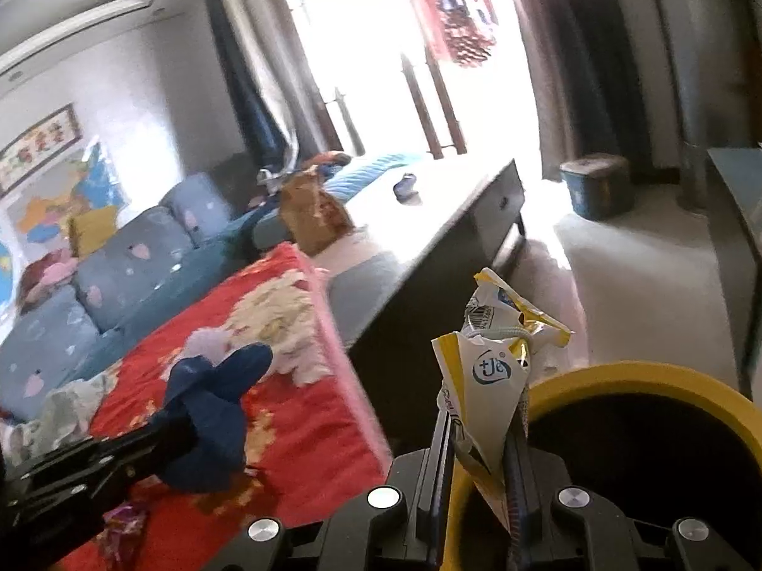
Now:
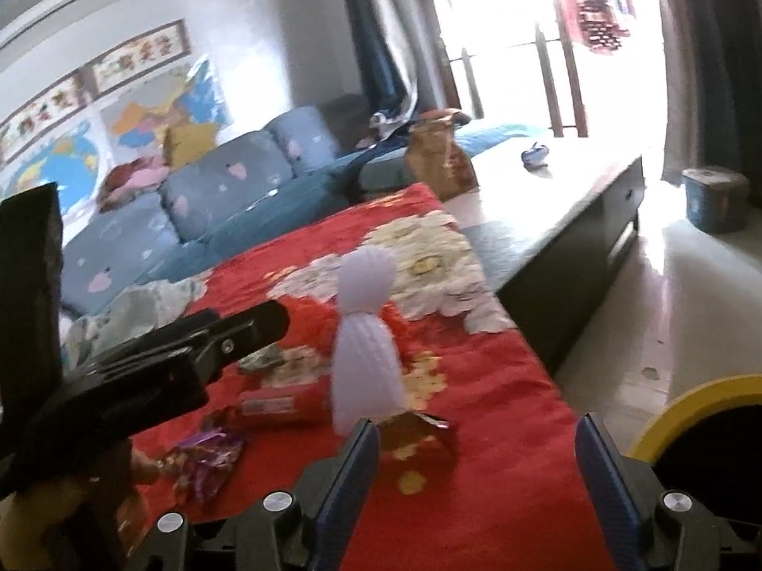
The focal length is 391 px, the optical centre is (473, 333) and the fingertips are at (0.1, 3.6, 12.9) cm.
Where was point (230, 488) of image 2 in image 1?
[142, 549]
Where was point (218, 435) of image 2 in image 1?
[126, 508]
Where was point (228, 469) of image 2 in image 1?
[137, 535]
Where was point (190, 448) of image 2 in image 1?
[108, 522]
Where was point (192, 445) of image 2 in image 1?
[109, 518]
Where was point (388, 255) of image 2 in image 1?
[213, 336]
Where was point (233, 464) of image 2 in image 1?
[141, 530]
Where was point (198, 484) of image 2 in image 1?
[116, 550]
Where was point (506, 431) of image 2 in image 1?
[310, 471]
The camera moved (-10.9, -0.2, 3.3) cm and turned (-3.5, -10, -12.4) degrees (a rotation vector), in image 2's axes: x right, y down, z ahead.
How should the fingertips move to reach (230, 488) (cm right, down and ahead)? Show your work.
Match in image 1: (142, 549)
Lens distortion: too large to triangulate
Depth by eye ≈ 24.5 cm
Right of the camera ≈ -19.1 cm
Down from the camera ≈ 12.2 cm
Offset = (right, down, depth) - fingertips = (-19.1, 12.2, 24.5) - (0.1, 3.6, 12.9) = (-19.2, 8.6, 11.6) cm
Would closing now pinch that exact spot? no
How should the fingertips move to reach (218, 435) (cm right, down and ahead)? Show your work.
Match in image 1: (126, 508)
Lens distortion: too large to triangulate
Depth by eye ≈ 26.5 cm
Right of the camera ≈ -21.1 cm
Down from the camera ≈ 8.5 cm
Offset = (right, down, depth) - fingertips = (-21.1, 8.5, 26.5) - (0.1, 3.6, 12.9) = (-21.2, 4.9, 13.6) cm
Would closing now pinch that exact spot? no
